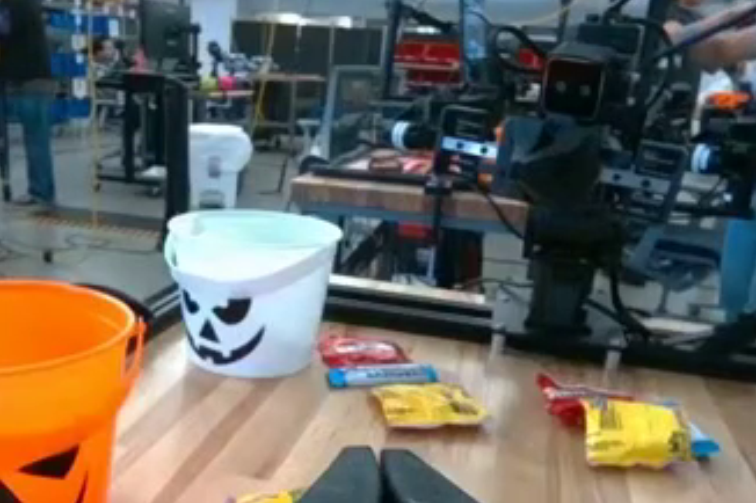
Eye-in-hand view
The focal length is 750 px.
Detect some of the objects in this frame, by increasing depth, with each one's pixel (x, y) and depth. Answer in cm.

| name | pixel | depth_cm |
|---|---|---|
| yellow candy bag | [634, 434] | 51.9 |
| yellow candy bag | [423, 404] | 58.1 |
| red candy bag | [564, 402] | 58.4 |
| white halloween bucket | [253, 286] | 58.5 |
| red candy bag | [335, 351] | 67.5 |
| black computer monitor | [165, 26] | 475.8 |

